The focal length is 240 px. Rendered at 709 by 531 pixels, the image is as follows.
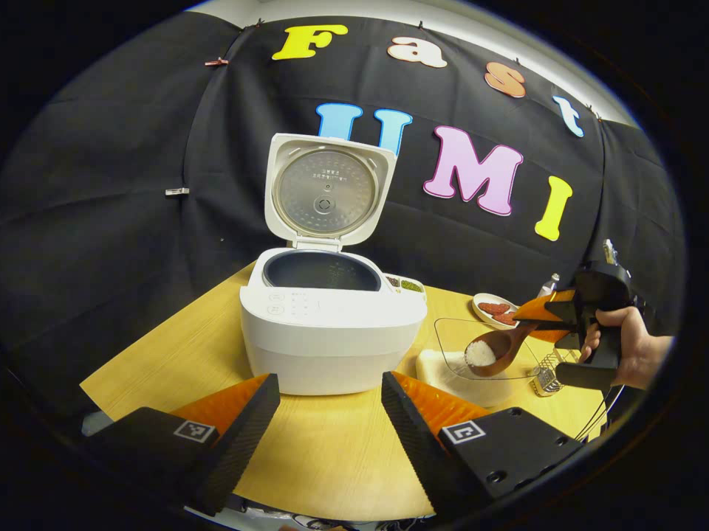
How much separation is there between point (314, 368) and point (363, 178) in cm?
37.9

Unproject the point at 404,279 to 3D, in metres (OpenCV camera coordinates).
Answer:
(0.165, 0.053, 0.765)

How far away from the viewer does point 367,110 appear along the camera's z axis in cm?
65.5

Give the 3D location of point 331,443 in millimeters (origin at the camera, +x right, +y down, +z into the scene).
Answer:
(-20, 264, 224)

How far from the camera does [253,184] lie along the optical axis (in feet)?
2.533

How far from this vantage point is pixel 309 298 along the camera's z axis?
0.806 ft

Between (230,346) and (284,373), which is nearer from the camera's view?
(284,373)

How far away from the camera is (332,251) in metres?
0.501

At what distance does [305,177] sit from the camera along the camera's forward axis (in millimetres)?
409

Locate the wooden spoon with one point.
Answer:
(496, 350)

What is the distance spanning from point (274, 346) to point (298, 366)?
0.044m

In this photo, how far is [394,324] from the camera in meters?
0.241

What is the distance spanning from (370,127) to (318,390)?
0.842m

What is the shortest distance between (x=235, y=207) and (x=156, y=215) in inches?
12.59

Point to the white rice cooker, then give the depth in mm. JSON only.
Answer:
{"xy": [326, 324], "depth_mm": 221}

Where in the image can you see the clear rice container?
(452, 361)

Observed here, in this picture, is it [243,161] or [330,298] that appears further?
[243,161]

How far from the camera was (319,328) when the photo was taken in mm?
219

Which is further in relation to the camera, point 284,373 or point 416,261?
point 416,261

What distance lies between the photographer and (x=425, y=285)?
84.3 cm
